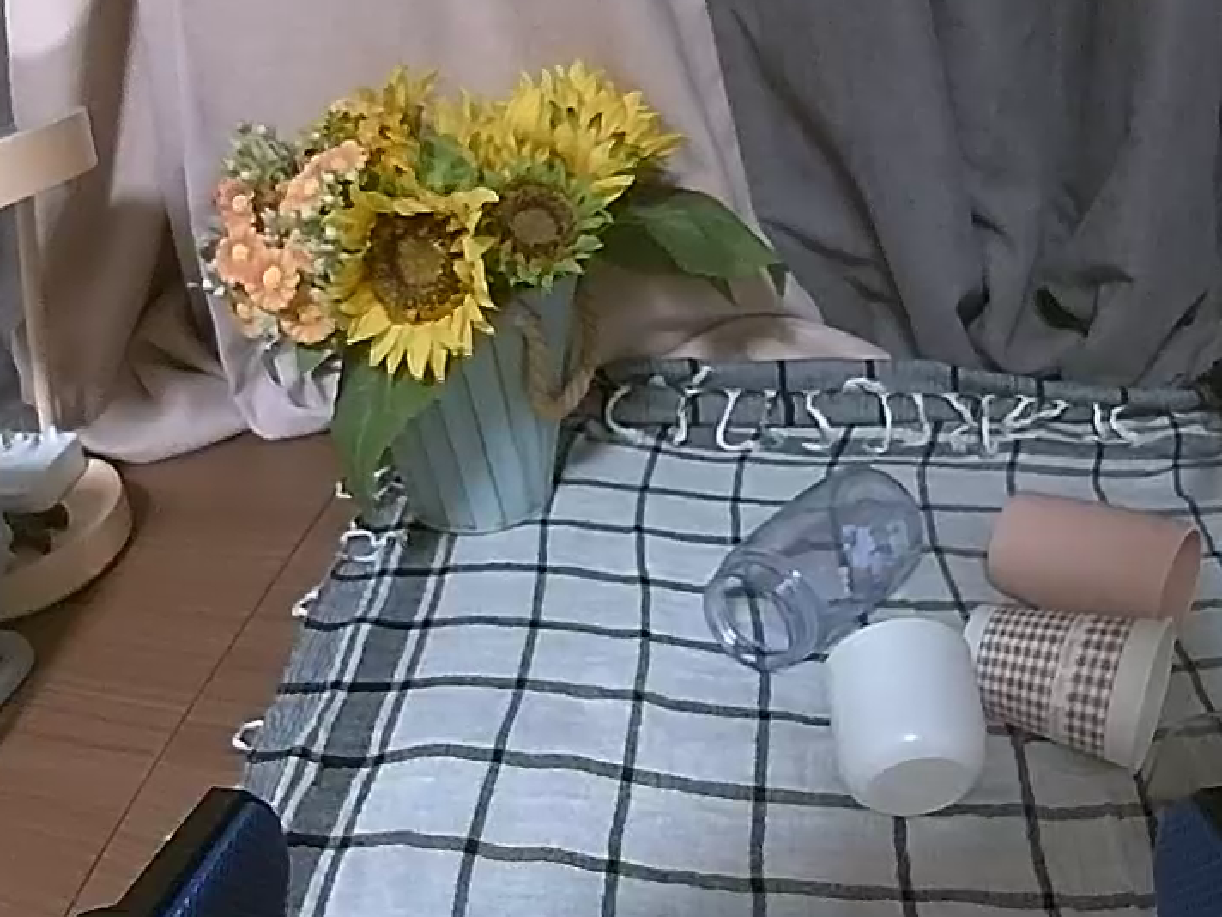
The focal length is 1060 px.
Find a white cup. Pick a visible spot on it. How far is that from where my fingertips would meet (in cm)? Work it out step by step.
Where the fingertips would meet: at (717, 770), depth ≈ 13.1 cm
White cup: at (908, 728), depth ≈ 41.2 cm
Ahead = object depth - fingertip depth = 41.2 - 13.1 = 28.1 cm
Right of the fingertips ≈ 7.6 cm
Down from the fingertips ≈ 5.9 cm
Total distance = √(ahead² + right² + down²) = √(28.1² + 7.6² + 5.9²) = 29.7 cm
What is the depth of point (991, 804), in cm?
43.9
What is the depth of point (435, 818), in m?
0.430
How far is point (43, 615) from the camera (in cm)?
55.7
